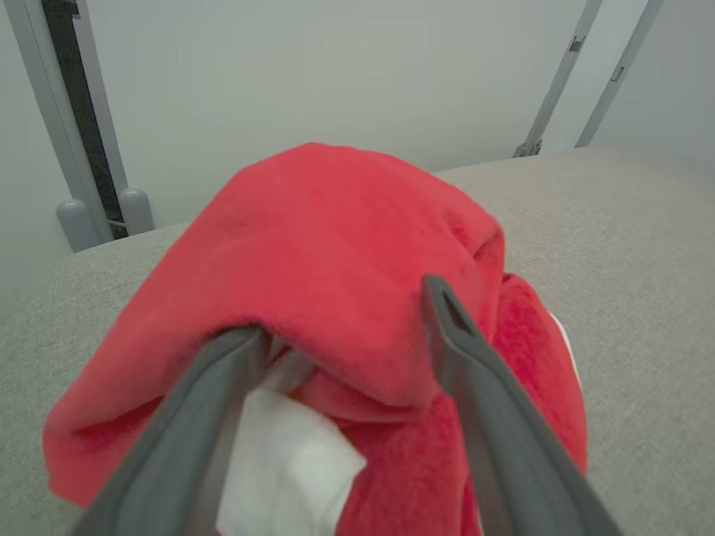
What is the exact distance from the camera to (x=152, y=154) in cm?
52.4

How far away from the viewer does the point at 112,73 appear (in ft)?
1.43

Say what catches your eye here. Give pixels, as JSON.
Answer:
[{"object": "clothing", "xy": [341, 246]}]

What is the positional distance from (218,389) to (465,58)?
0.84 meters

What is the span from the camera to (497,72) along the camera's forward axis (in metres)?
0.81

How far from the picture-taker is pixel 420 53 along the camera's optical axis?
26.23 inches

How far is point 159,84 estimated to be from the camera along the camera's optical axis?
473 millimetres

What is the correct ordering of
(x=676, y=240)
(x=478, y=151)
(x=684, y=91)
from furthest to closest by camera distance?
(x=478, y=151) → (x=684, y=91) → (x=676, y=240)

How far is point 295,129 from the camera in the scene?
2.056ft

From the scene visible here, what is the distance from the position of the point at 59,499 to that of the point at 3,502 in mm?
27

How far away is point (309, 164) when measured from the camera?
0.445 ft

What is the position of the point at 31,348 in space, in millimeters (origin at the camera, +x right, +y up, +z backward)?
(-193, -48, -207)

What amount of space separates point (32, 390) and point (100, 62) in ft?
1.36

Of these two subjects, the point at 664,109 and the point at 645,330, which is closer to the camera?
the point at 645,330

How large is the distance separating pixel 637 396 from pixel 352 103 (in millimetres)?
606

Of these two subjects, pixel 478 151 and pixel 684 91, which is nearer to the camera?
pixel 684 91

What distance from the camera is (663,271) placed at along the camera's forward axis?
12.84 inches

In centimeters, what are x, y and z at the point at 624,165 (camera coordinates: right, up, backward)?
(42.5, 16.3, -57.3)
